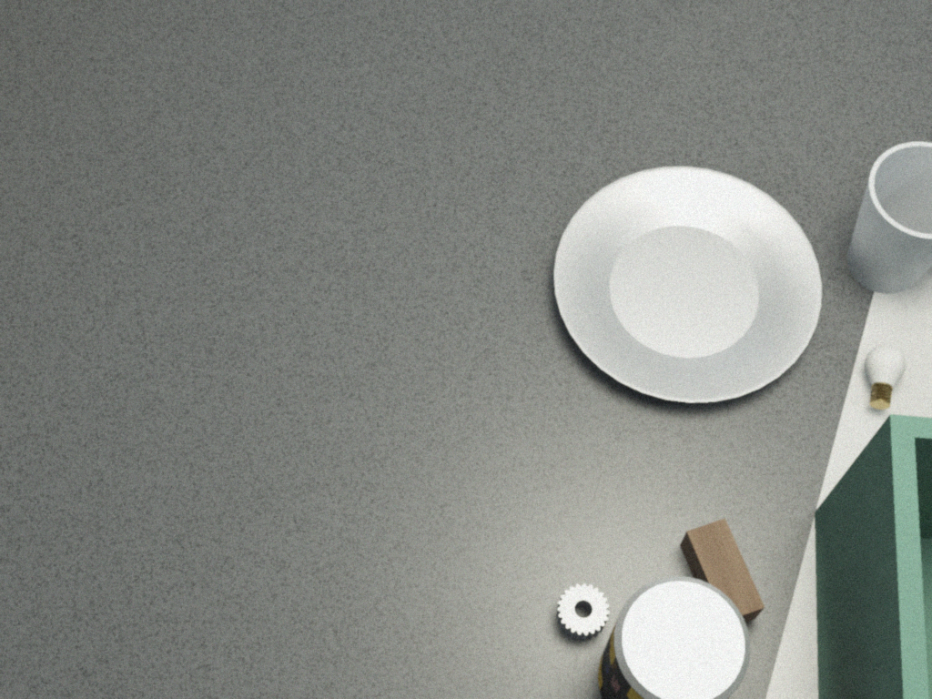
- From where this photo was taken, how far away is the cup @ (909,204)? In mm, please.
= 900
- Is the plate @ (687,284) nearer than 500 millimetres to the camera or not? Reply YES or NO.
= NO
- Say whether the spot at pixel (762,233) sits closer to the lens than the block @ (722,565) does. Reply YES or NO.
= NO
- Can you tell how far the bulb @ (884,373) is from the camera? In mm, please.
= 863
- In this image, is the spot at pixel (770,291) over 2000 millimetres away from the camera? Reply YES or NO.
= NO
